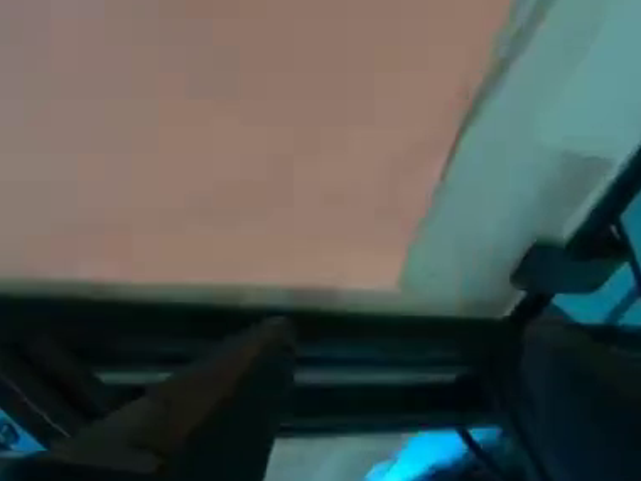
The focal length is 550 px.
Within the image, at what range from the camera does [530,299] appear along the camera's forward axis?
282mm

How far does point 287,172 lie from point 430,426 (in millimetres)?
175

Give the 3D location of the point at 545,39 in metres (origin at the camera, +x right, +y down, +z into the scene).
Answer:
(0.075, -0.067, 0.177)

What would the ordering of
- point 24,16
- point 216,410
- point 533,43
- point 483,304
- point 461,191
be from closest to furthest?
point 216,410 → point 24,16 → point 533,43 → point 461,191 → point 483,304

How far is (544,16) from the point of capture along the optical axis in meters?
0.17

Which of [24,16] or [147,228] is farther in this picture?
[147,228]

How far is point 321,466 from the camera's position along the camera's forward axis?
363mm

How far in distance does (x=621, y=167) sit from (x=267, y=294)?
16.1 cm

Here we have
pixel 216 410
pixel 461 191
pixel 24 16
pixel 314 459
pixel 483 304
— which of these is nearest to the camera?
pixel 216 410

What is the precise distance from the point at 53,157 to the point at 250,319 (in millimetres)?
105

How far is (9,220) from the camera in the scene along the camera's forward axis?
0.602ft

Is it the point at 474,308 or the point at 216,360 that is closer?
the point at 216,360

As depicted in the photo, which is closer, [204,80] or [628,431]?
[628,431]

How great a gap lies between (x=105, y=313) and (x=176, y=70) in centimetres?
10.2

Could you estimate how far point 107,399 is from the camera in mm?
179

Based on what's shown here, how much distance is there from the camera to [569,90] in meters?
0.19

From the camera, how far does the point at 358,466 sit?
14.81 inches

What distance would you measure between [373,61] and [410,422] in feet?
0.65

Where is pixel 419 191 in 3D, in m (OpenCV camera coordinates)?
(0.039, -0.019, 0.212)

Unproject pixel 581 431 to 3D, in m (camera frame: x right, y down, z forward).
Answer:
(0.039, 0.029, 0.080)

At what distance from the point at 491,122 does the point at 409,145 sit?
0.03 metres

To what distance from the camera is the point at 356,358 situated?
0.860 ft

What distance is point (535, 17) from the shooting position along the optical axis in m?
0.17
